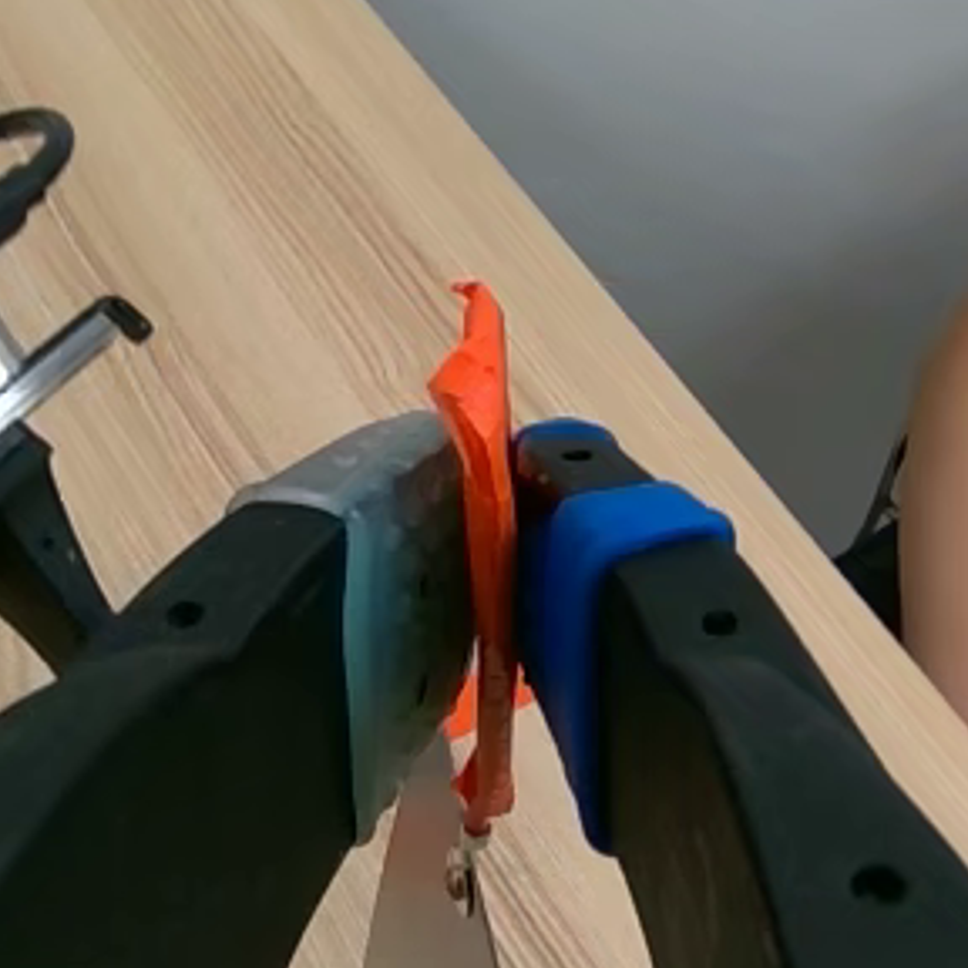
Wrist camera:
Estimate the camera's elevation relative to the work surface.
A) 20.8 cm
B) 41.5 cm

B

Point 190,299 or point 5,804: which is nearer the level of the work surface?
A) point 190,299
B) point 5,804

A

